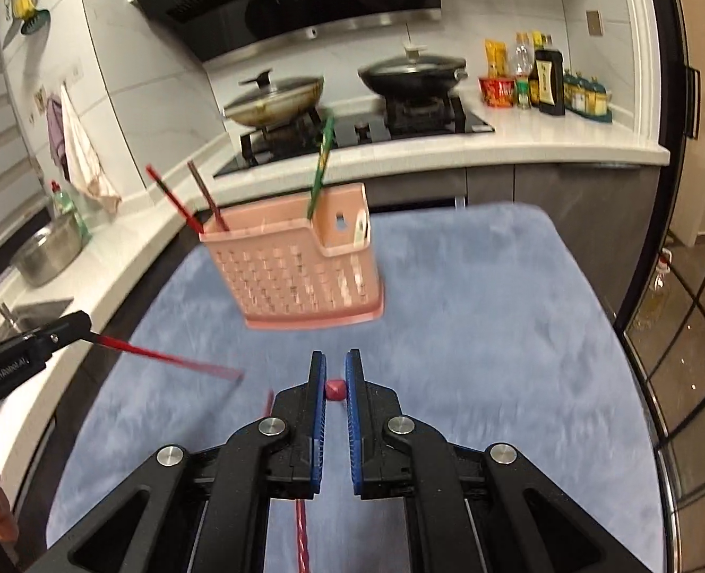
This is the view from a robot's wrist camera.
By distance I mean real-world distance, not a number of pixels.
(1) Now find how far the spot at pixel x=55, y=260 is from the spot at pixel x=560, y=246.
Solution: around 1.107 m
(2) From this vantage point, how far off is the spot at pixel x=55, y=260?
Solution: around 0.599 m
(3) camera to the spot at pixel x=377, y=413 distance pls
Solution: around 0.084 m
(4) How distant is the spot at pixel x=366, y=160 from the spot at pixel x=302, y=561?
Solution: around 0.692 m
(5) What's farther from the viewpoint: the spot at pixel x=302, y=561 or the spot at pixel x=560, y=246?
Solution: the spot at pixel x=560, y=246
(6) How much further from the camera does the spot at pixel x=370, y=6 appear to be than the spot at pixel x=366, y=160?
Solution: around 0.111 m
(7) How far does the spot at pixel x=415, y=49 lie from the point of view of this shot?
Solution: around 0.711 m
